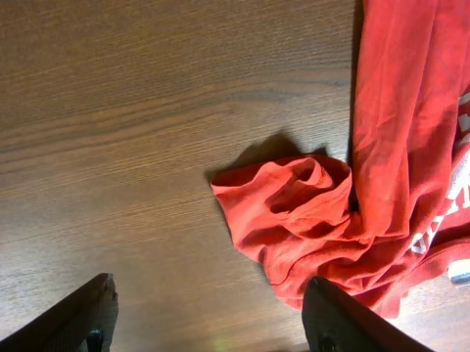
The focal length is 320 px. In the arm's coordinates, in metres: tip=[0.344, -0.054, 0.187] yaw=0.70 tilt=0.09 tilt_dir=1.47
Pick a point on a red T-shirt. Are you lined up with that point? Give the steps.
Red T-shirt: pixel (440, 132)
Spot straight below the gripper: (196, 134)
Error right in the image: about 0.211 m
Error up in the image: about 0.004 m
Image right, in the arm's axes = (cos(yaw), sin(yaw)) = (cos(0.70), sin(0.70)) = (0.765, 0.644)
Image up, in the arm's axes = (-sin(yaw), cos(yaw)) = (-0.644, 0.765)
Move = error right * image right + error up * image up = 0.211 * (0.765, 0.644) + 0.004 * (-0.644, 0.765) = (0.159, 0.139) m
New position = tip + move = (0.344, -0.054) + (0.159, 0.139) = (0.503, 0.085) m
Distance to move = sqrt(0.159^2 + 0.139^2) = 0.211 m
Lined up (within 0.02 m)? 0.211 >= 0.02, so no
